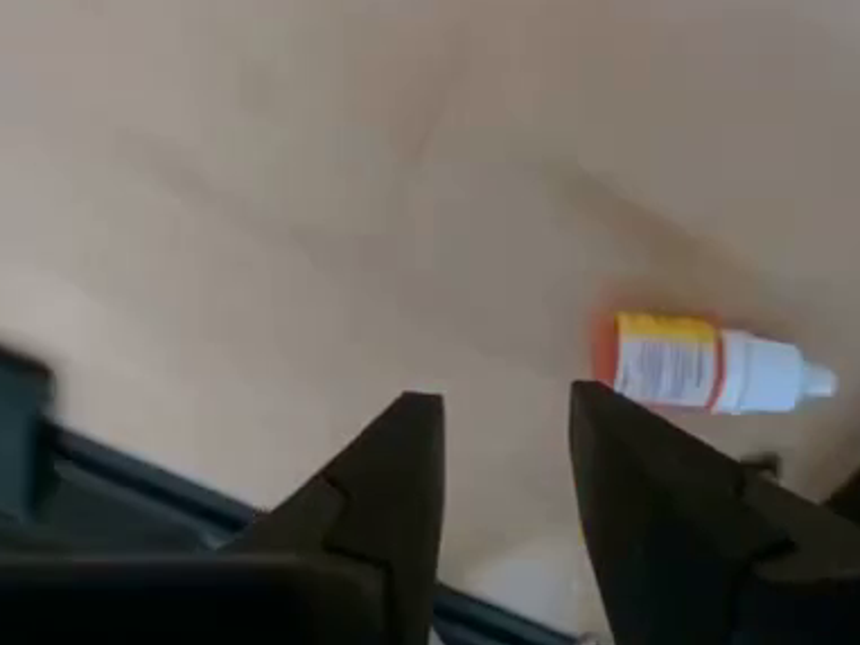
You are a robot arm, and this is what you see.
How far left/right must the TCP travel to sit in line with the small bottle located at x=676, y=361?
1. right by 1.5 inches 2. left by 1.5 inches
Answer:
1. right by 1.5 inches
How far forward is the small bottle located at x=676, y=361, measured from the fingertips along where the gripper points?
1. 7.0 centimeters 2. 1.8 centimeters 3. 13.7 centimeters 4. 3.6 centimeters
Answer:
4. 3.6 centimeters
